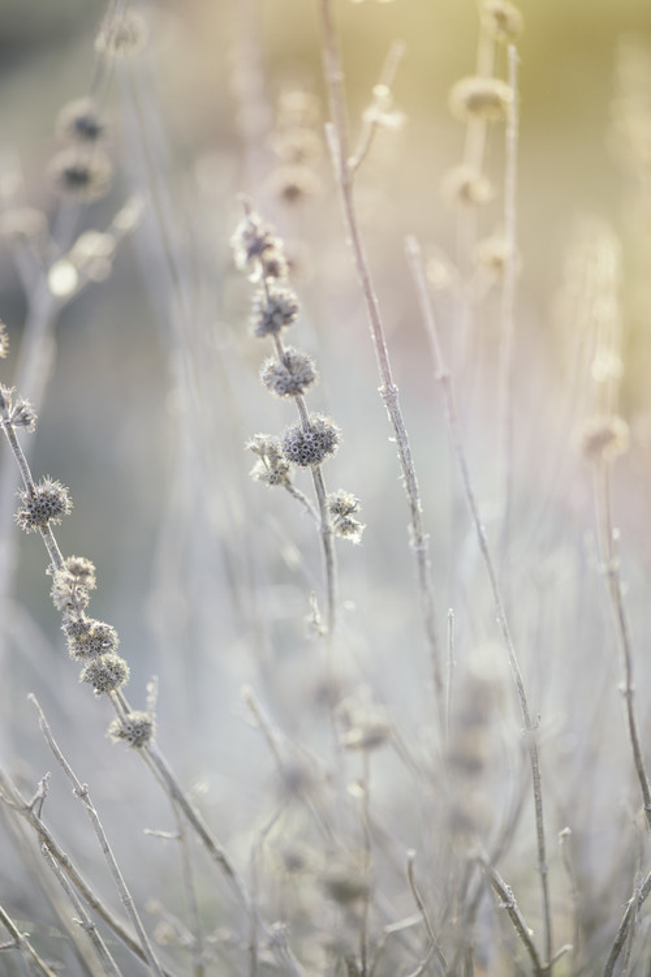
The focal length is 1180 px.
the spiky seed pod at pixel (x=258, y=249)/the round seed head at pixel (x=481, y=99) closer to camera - the spiky seed pod
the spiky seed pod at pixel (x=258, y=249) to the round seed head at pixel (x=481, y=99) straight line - 12.1 centimetres
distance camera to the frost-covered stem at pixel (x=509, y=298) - 31.0 centimetres
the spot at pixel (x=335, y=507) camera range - 26.3 centimetres
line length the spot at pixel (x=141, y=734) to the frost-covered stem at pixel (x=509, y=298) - 14.6 centimetres
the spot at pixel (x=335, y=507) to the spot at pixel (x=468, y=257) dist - 15.2 centimetres
